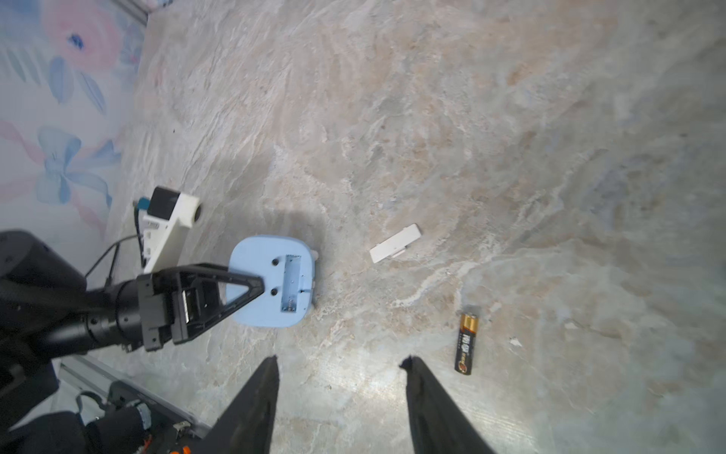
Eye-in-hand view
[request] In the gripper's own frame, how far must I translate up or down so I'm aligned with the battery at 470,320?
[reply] down by 3.4 in
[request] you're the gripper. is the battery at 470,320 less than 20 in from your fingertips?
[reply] yes
